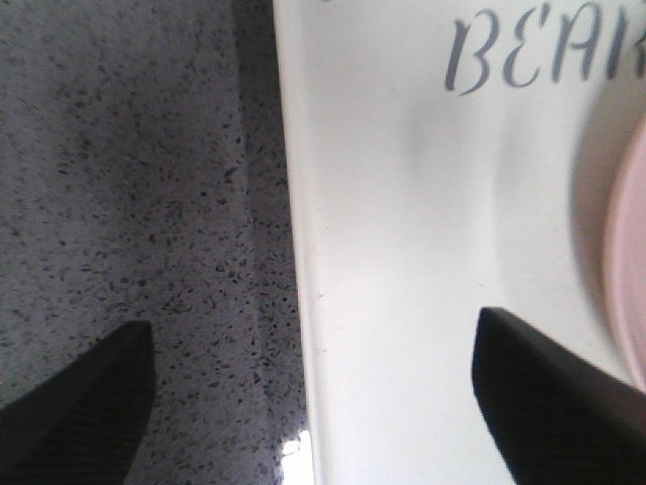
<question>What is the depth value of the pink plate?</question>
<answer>The pink plate sits about 17.3 cm away.</answer>
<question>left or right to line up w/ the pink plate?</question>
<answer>The pink plate? right.</answer>
